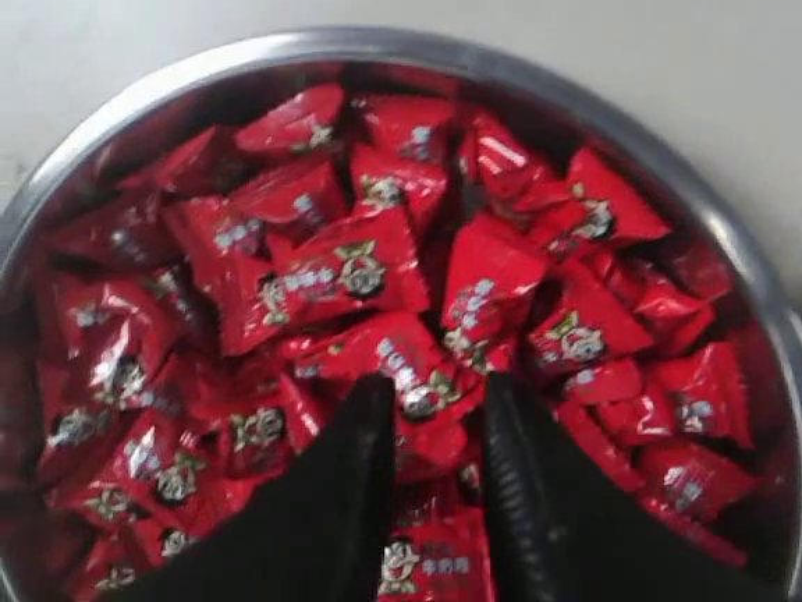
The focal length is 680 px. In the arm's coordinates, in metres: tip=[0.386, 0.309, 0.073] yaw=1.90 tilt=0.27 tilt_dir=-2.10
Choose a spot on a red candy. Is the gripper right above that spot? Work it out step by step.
Red candy: pixel (698, 482)
Where the gripper would land: (478, 330)
Offset right in the image ~ 0.059 m
Offset up in the image ~ -0.042 m
Image right, in the arm's axes = (cos(yaw), sin(yaw)) = (cos(1.90), sin(1.90)) = (-0.323, 0.946)
Image up, in the arm's axes = (-sin(yaw), cos(yaw)) = (-0.946, -0.323)
Move = offset right * image right + offset up * image up = 0.059 * (-0.323, 0.946) + (-0.042) * (-0.946, -0.323) = (0.021, 0.069) m
Goal = tip + move = (0.386, 0.309) + (0.021, 0.069) = (0.407, 0.378) m
Length of the move = sqrt(0.021**2 + 0.069**2) = 0.072 m
Lined up (within 0.02 m)? 0.072 >= 0.02, so no
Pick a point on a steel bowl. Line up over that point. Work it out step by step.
Steel bowl: pixel (224, 85)
Where the gripper would land: (478, 330)
Offset right in the image ~ -0.069 m
Offset up in the image ~ 0.061 m
Image right, in the arm's axes = (cos(yaw), sin(yaw)) = (cos(1.90), sin(1.90)) = (-0.323, 0.946)
Image up, in the arm's axes = (-sin(yaw), cos(yaw)) = (-0.946, -0.323)
Move = offset right * image right + offset up * image up = -0.069 * (-0.323, 0.946) + 0.061 * (-0.946, -0.323) = (-0.035, -0.085) m
Goal = tip + move = (0.386, 0.309) + (-0.035, -0.085) = (0.351, 0.224) m
Length of the move = sqrt((-0.035)**2 + (-0.085)**2) = 0.092 m
Already lined up (within 0.02 m)? 0.092 >= 0.02, so no
